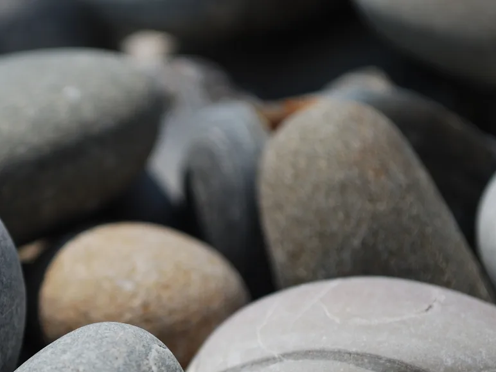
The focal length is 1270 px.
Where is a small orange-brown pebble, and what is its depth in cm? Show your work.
Pixel: (140, 286)
Endpoints: (44, 279), (246, 293)
Size in pixels = √((246 - 44)² + (293 - 279)²) = 202 px
True size ≈ 5.1 cm
Depth = focal length · true size / size in pixels = 1270 · 5.1 / 202 = 32.1 cm
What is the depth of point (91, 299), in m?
0.316
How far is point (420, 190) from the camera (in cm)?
32.4
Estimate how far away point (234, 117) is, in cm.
36.7
